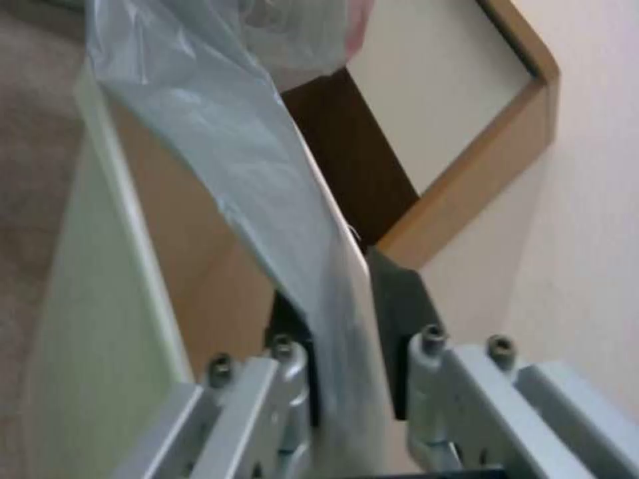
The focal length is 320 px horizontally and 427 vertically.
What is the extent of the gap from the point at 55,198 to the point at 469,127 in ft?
1.612

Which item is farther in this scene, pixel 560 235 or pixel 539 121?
pixel 560 235

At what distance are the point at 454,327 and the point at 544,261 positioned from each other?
199mm

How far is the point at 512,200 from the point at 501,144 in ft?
0.994

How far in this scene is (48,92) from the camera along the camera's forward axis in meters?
0.436

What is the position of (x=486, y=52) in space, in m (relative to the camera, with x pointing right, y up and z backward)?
(0.183, 0.155, -0.351)

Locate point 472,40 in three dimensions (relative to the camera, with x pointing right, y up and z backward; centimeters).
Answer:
(17.1, 16.8, -35.9)

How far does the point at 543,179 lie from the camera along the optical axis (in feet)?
1.975

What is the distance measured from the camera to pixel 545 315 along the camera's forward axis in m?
0.607

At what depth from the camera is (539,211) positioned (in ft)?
1.994

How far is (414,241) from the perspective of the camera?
49.2 centimetres

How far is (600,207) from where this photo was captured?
55.6 cm

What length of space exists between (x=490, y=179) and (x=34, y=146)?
2.026 ft

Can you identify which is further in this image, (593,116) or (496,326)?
(496,326)

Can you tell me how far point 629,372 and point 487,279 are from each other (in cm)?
24.2

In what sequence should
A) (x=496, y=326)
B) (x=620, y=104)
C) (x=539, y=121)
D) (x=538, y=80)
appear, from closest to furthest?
(x=538, y=80)
(x=539, y=121)
(x=620, y=104)
(x=496, y=326)

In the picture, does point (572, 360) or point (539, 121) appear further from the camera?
point (572, 360)

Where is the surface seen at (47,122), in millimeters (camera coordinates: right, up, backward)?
(-354, 115, -416)

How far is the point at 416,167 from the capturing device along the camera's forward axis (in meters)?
0.403

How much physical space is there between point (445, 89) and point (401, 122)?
59 mm

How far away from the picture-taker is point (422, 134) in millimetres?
397

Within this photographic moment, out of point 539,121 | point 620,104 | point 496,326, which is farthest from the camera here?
point 496,326

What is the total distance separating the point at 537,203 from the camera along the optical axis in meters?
0.609
